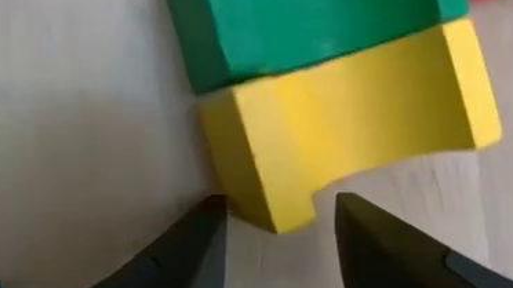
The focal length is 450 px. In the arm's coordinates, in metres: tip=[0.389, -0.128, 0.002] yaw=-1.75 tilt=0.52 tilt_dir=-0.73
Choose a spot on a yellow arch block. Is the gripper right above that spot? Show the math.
Yellow arch block: at (305, 127)
Spot straight below the gripper: (277, 207)
Error right in the image ~ 0.003 m
Error up in the image ~ 0.019 m
Image right, in the arm's axes = (cos(yaw), sin(yaw)) = (cos(-1.75), sin(-1.75)) = (-0.178, -0.984)
Image up, in the arm's axes = (-sin(yaw), cos(yaw)) = (0.984, -0.178)
Move = error right * image right + error up * image up = 0.003 * (-0.178, -0.984) + 0.019 * (0.984, -0.178) = (0.018, -0.006) m
Goal = tip + move = (0.389, -0.128) + (0.018, -0.006) = (0.407, -0.134) m
Distance to move = sqrt(0.018**2 + (-0.006)**2) = 0.019 m
Lined up (within 0.02 m)? 0.019 < 0.02, so yes
